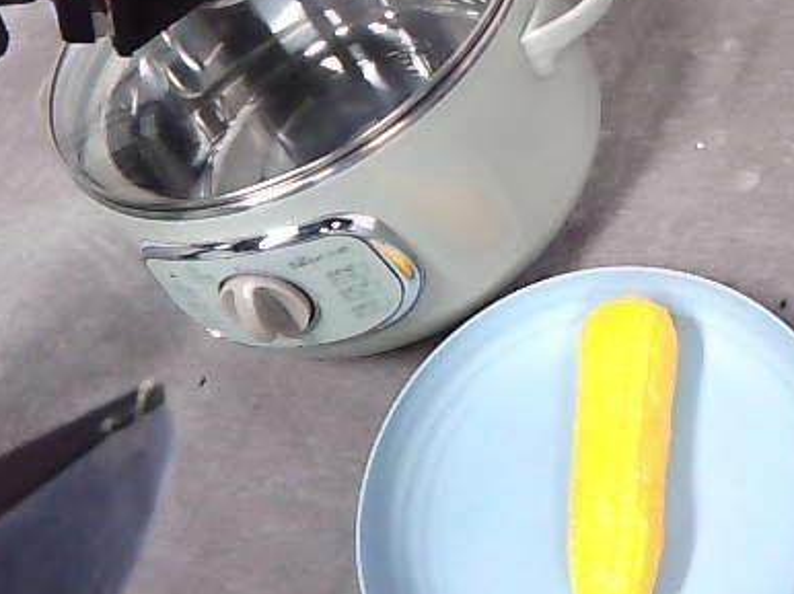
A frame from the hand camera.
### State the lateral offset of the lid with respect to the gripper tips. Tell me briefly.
Just about 0.125 m left.

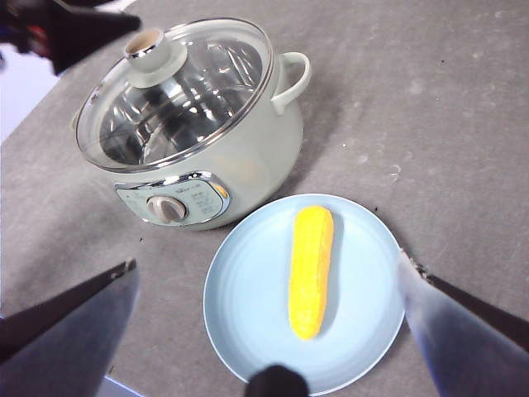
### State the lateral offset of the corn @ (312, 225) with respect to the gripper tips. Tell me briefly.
Just about 0.042 m right.

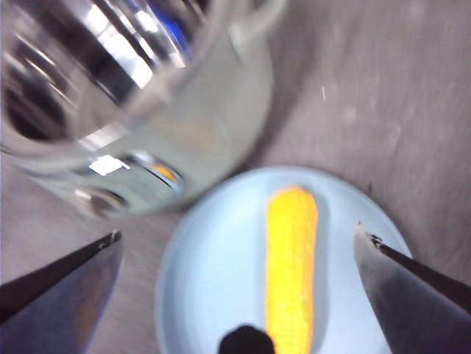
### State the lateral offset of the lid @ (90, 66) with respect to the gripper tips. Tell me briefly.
Just about 0.155 m left.

